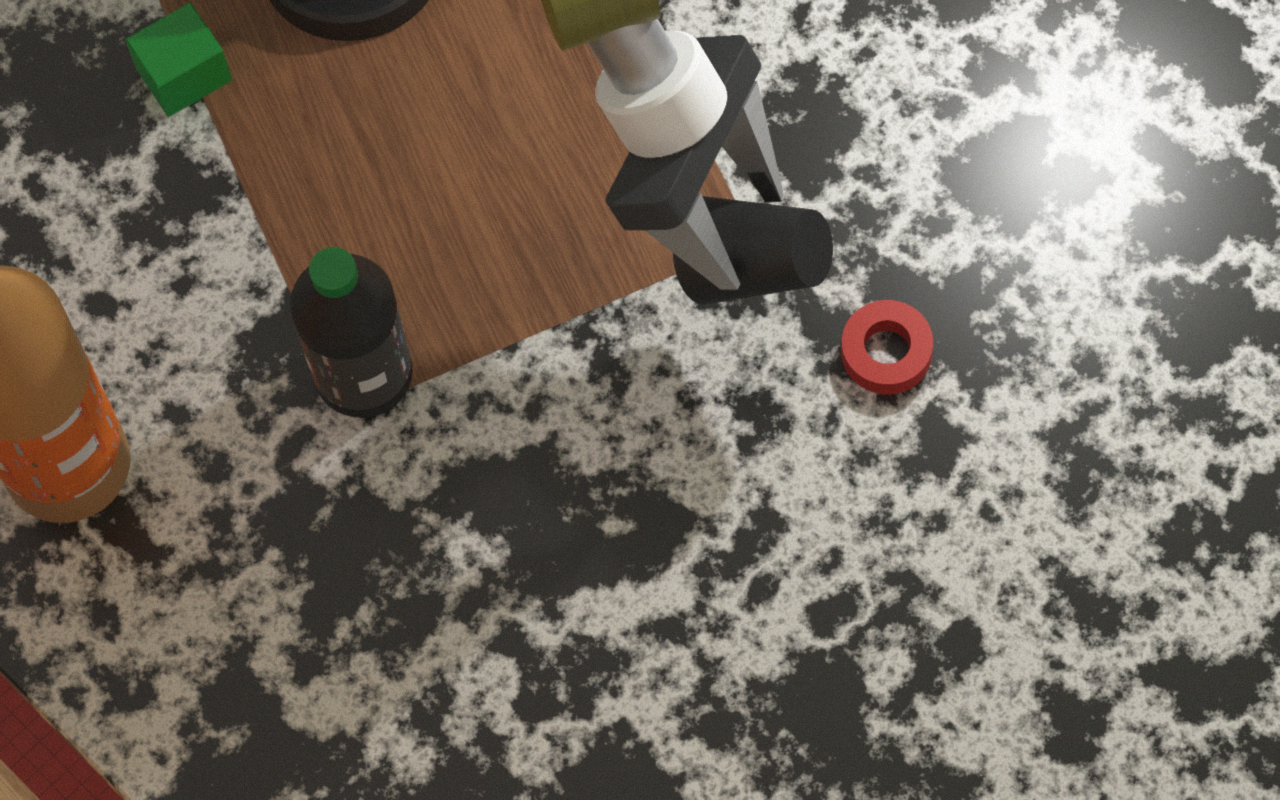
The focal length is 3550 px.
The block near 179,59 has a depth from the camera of 8.1 ft.
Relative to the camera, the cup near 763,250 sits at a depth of 7.5 ft.
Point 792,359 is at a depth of 8.0 ft.
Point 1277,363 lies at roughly 7.9 ft from the camera.
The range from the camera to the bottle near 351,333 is 7.5 ft.
